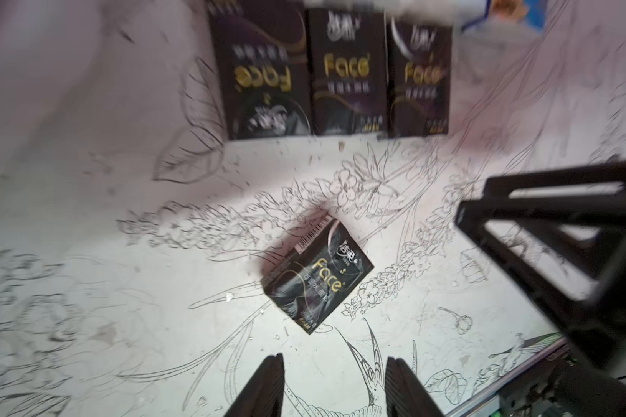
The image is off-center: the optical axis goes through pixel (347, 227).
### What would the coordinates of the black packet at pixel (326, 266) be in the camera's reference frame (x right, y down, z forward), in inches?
[-0.2, 0.9, 6.4]

